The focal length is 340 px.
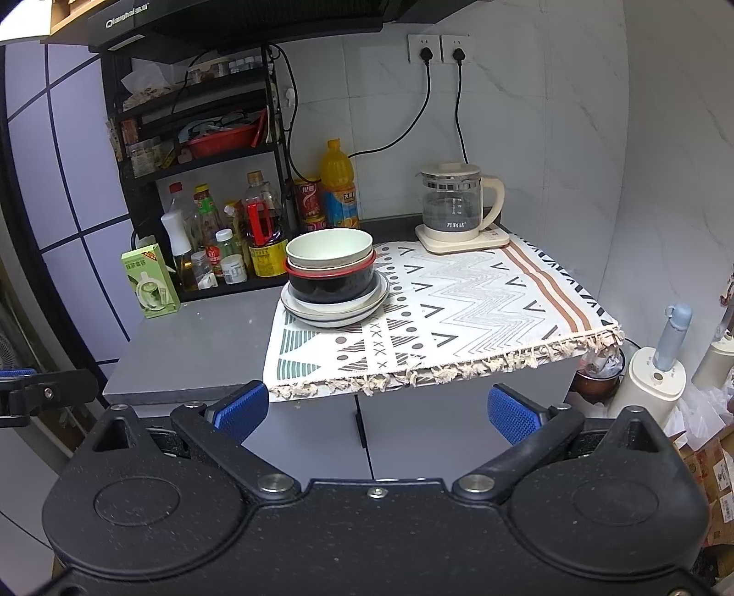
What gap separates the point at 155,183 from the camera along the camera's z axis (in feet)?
2.40

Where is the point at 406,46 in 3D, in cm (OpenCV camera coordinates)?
(7.6, -63.6, 67.0)

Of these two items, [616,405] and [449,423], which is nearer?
[449,423]

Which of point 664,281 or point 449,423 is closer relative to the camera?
point 449,423

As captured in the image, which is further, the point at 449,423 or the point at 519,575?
the point at 449,423

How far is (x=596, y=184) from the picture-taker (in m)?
0.95

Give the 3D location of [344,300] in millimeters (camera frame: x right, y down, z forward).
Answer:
(-51, -3, 556)

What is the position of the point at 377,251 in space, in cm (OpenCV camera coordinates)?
(0.4, -12.5, 83.0)

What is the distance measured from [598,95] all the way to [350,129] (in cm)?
81.2

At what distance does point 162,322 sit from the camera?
664 mm

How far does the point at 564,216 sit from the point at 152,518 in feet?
3.99

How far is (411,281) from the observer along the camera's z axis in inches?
27.56

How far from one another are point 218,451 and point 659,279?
4.197 ft

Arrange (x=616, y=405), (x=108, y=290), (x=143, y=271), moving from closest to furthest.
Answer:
(x=143, y=271) < (x=616, y=405) < (x=108, y=290)

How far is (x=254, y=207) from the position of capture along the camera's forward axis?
0.65 meters

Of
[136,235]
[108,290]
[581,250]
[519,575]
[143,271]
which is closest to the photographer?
[519,575]

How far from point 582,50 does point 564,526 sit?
119.8 cm

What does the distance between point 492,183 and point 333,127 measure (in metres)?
0.41

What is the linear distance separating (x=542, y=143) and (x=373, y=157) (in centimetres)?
51.3

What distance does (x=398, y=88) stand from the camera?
73.3cm

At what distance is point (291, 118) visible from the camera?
2.396 ft

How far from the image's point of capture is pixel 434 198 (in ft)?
2.49

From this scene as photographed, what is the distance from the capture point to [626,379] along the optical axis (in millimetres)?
762
